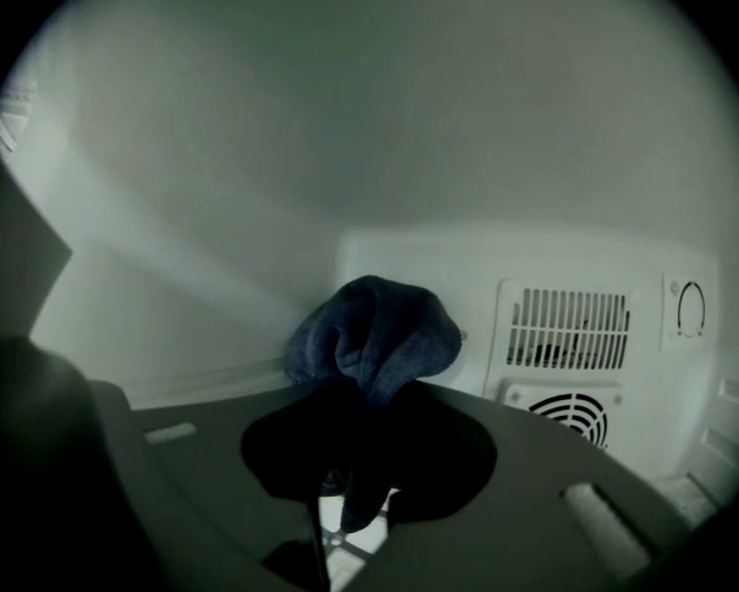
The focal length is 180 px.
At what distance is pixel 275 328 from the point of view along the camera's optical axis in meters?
0.105

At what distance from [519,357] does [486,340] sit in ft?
0.078

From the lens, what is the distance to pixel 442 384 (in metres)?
0.112

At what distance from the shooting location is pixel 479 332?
0.103 metres

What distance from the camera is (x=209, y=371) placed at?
0.072 meters

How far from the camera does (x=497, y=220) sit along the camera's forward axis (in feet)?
0.296

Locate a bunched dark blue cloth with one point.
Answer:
(376,327)

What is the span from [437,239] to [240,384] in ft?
0.485

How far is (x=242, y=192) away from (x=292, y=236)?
4.0 centimetres

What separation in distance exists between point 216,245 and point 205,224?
0.43 inches

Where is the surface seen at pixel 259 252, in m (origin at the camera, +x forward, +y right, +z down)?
(0.091, -0.060, -0.023)

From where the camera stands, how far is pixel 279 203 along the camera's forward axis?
0.090m

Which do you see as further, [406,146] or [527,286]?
[527,286]

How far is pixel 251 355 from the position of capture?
9.2 cm

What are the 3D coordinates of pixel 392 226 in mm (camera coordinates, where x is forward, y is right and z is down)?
(121, 16, -48)

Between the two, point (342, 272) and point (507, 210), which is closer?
point (507, 210)

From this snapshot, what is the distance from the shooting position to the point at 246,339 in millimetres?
89
